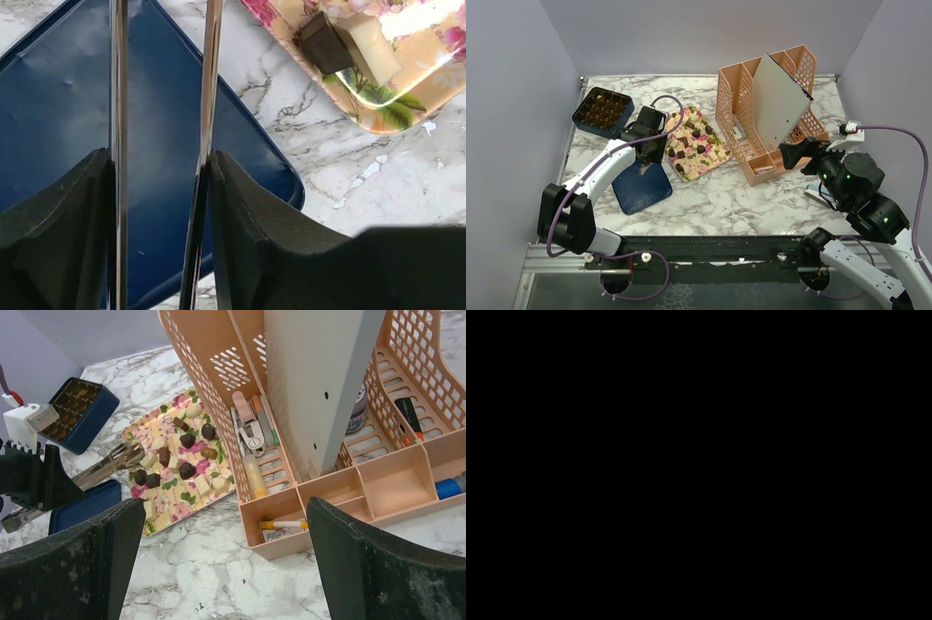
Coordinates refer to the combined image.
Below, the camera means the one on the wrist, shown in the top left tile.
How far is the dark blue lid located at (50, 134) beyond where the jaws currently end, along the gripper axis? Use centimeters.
Roughly 7.0 cm.
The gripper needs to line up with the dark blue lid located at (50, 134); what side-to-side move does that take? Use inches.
About 2.9 in left.
